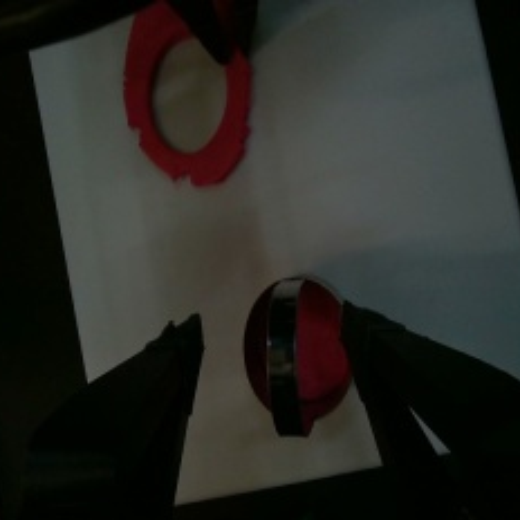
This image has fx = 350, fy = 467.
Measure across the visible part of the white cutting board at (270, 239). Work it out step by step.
Real size: about 27.4 cm
Edges: (69, 276), (515, 195)
Apparent size = sqrt((515 - 69)^2 + (276 - 195)^2) = 453 px
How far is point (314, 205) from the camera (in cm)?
20.2
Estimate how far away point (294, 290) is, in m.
0.15
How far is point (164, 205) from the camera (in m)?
0.23
